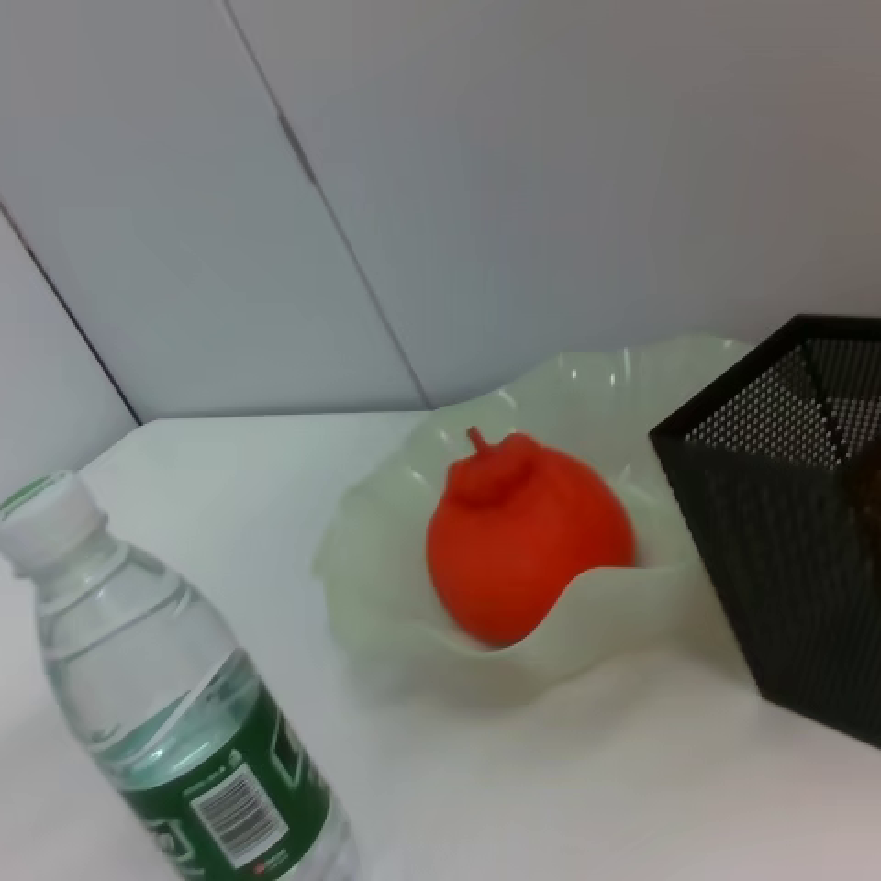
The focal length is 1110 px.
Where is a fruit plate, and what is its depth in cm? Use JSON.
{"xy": [371, 608], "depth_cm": 47.8}
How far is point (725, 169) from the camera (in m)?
0.522
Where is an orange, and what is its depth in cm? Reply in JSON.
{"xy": [527, 533], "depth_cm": 45.3}
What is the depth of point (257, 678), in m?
0.383
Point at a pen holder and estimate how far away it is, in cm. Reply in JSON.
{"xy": [830, 533], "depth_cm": 29.9}
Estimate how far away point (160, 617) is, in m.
0.355
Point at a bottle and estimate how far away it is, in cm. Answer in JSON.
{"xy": [178, 736], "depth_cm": 35.1}
